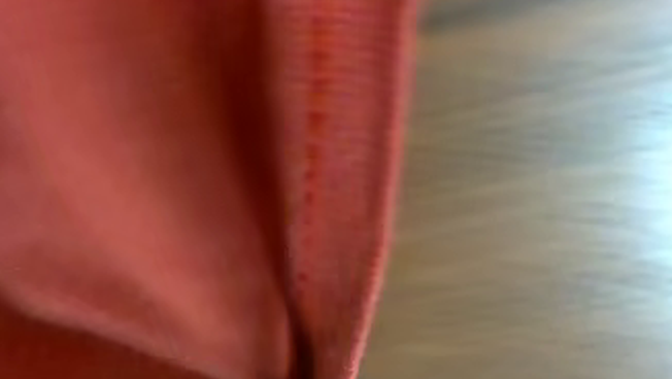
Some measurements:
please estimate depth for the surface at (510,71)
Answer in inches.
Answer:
2.7 inches
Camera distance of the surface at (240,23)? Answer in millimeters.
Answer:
67 millimeters
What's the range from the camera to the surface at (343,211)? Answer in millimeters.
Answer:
77 millimeters
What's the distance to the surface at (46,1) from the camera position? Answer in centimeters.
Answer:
6.6 centimeters
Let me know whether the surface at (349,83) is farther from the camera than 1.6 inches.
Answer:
yes
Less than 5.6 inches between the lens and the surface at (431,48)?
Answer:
yes
